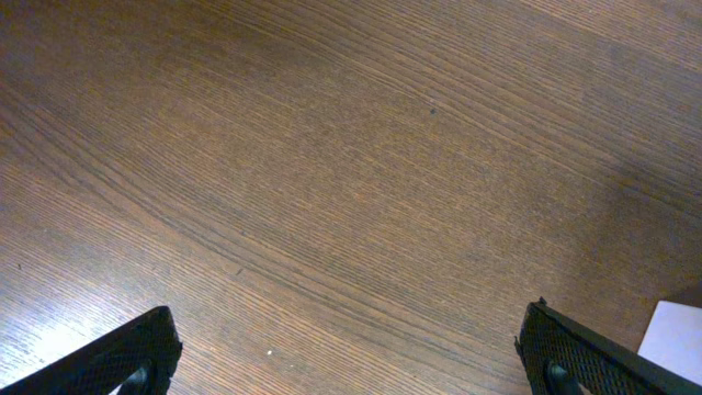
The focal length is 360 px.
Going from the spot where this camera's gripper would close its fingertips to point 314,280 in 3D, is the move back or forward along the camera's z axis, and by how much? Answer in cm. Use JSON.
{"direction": "forward", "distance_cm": 15.4}

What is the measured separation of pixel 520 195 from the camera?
251mm

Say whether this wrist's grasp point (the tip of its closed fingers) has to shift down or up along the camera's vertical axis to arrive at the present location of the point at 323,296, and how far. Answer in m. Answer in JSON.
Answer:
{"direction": "down", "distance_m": 0.035}

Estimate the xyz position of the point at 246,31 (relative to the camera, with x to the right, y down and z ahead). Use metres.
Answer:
(-0.082, -0.129, 0.275)

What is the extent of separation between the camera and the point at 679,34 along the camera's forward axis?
262 millimetres

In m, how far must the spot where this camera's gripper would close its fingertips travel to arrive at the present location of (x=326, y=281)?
0.157

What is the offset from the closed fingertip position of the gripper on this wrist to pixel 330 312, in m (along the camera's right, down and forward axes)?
(-0.014, 0.045, 0.152)

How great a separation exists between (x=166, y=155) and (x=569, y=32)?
12.45 inches

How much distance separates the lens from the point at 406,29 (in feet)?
0.886

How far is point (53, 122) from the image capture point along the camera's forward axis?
0.271m

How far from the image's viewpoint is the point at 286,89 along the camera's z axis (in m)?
0.267

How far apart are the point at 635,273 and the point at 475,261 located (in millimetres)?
110

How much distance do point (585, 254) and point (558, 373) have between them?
0.201 meters

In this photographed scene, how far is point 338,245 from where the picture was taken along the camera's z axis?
25.2cm

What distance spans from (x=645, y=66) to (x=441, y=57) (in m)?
0.150

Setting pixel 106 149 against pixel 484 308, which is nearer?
pixel 484 308

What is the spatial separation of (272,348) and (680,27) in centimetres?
37.8

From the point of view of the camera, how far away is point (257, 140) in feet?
0.864

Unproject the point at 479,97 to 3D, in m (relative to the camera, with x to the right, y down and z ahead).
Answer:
(0.094, -0.074, 0.261)

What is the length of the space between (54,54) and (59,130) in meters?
0.063

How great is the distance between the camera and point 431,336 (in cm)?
24.3

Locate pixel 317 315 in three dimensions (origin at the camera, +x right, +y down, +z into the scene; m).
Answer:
(-0.024, 0.081, 0.247)

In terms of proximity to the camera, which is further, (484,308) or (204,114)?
(204,114)

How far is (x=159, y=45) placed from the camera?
27.6 centimetres
